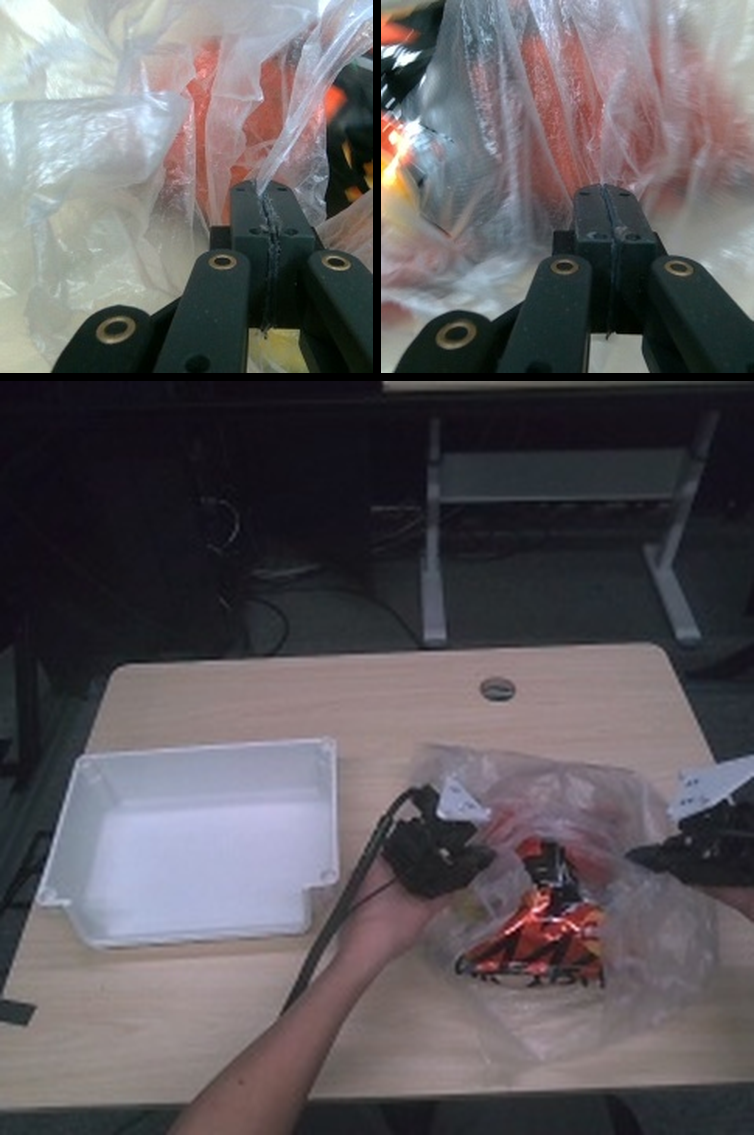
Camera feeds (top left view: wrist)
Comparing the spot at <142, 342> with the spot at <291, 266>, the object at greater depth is the spot at <291, 266>.
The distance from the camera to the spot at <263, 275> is 0.079 m.
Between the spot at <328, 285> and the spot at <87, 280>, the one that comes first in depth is the spot at <328, 285>.
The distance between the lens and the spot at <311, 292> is 0.067 m.
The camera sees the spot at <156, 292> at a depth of 0.163 m.
